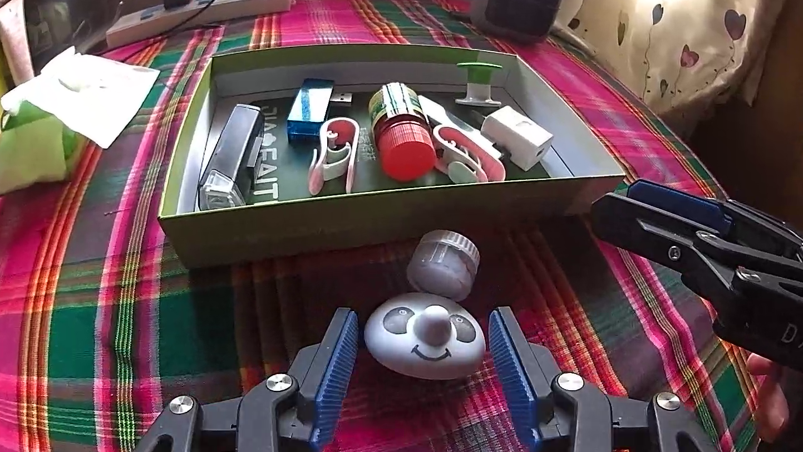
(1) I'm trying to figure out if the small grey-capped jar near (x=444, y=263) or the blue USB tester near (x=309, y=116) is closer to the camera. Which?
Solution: The small grey-capped jar
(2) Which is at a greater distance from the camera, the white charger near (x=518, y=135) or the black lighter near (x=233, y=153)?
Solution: The white charger
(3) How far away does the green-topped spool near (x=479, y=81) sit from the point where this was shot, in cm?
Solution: 22.8 cm
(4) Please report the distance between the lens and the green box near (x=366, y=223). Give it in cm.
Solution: 14.1 cm
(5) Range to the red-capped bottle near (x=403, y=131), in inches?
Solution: 6.6 in
